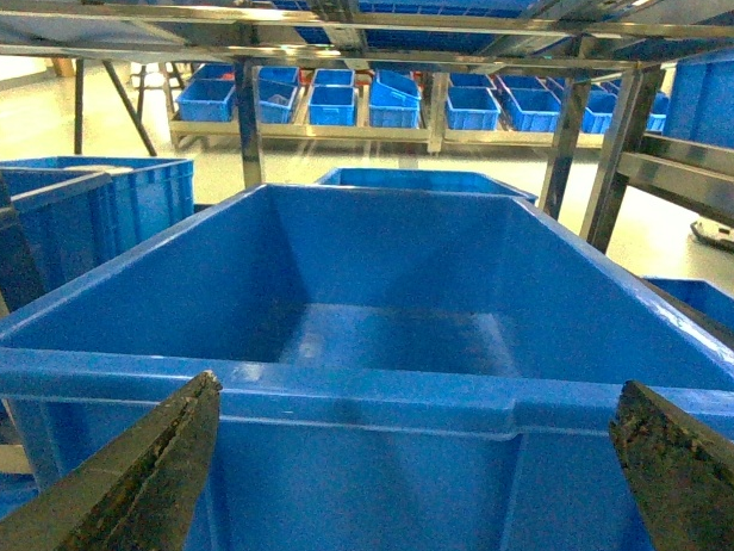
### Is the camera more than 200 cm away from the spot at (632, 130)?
No.

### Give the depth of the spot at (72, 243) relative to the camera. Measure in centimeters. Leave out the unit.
61.1

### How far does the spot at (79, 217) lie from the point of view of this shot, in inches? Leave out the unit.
24.6

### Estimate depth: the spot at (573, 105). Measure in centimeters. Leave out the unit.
93.1

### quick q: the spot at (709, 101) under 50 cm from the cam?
No.

